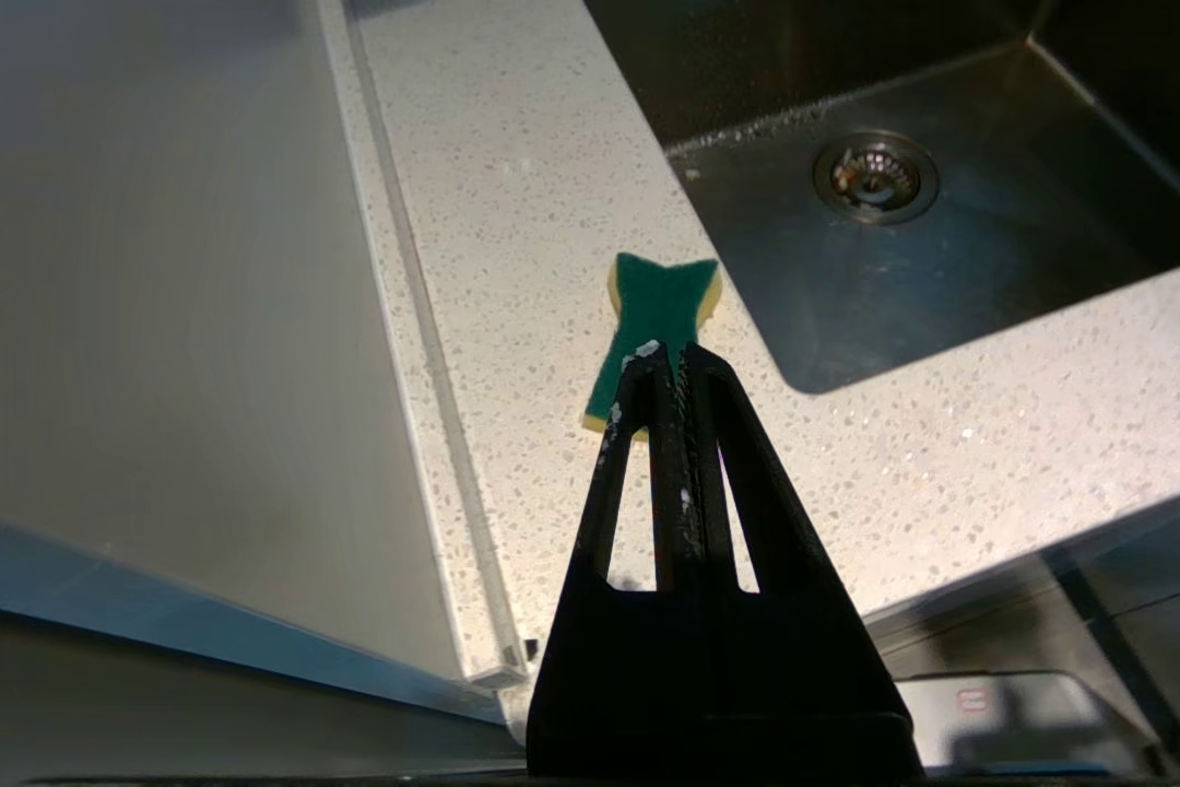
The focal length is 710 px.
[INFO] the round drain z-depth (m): 0.70
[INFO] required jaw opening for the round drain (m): 0.12
